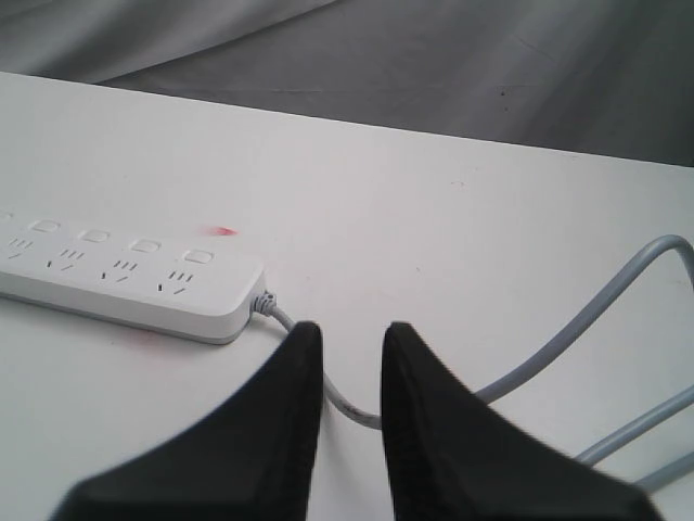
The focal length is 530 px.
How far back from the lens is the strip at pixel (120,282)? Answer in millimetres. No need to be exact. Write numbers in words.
three hundred fifty-seven millimetres

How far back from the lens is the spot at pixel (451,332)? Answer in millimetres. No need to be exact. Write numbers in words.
three hundred eighty-four millimetres

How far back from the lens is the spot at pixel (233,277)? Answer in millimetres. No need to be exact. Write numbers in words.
three hundred sixty-eight millimetres

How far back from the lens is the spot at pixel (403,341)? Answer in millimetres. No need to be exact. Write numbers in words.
one hundred six millimetres

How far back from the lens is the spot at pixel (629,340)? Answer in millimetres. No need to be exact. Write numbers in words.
three hundred ninety-one millimetres

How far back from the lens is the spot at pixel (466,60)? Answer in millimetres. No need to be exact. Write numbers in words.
one thousand one hundred sixty-five millimetres

